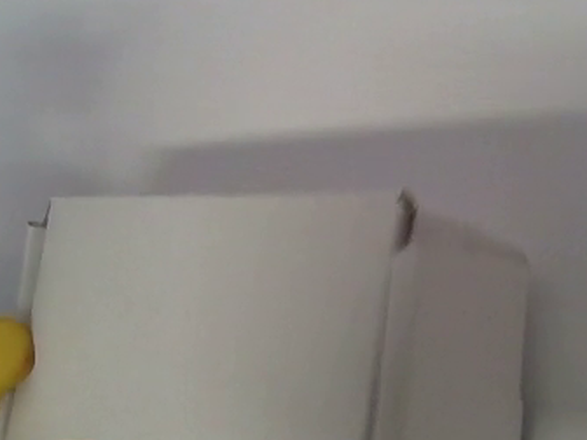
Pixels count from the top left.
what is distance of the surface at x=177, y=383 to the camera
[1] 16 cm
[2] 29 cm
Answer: 1
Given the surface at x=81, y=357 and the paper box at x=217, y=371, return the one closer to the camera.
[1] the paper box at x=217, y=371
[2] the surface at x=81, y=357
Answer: 1
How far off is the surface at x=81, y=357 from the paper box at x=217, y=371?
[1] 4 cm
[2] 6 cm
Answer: 2
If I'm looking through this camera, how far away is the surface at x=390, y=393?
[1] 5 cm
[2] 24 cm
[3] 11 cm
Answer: 3
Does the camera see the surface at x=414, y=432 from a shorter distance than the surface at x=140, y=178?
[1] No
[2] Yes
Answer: 2
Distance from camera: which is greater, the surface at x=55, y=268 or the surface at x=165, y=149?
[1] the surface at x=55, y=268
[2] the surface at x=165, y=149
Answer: 2
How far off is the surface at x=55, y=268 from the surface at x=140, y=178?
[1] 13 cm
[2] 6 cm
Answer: 2
